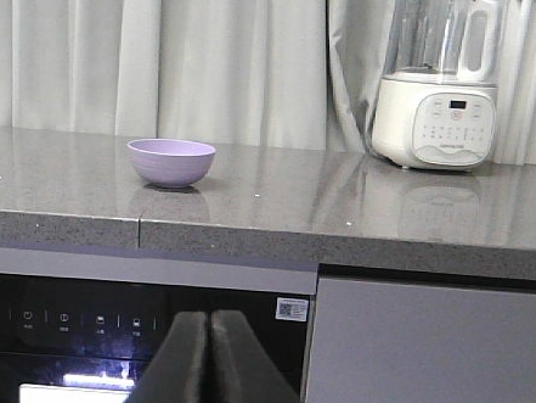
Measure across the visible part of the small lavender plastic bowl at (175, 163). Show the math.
Real size ≈ 11.3 cm
Edges: (133, 163), (210, 163)
Size in pixels = 210 − 133 = 77 px
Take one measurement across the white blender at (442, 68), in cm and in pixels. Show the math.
Real size ≈ 23.4 cm
Edges: (385, 62), (497, 75)
Size in pixels = √((497 − 385)² + (75 − 62)²) = 113 px
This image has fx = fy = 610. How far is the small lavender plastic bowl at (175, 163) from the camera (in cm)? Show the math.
Depth = focal length × real size / size in pixels = 610 × 11.3 / 77 = 89.5 cm
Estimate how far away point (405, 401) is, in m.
0.809
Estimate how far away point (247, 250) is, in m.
0.750
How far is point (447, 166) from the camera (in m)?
1.152
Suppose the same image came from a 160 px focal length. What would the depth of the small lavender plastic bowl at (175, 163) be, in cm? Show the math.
Depth = focal length × real size / size in pixels = 160 × 11.3 / 77 = 23.5 cm
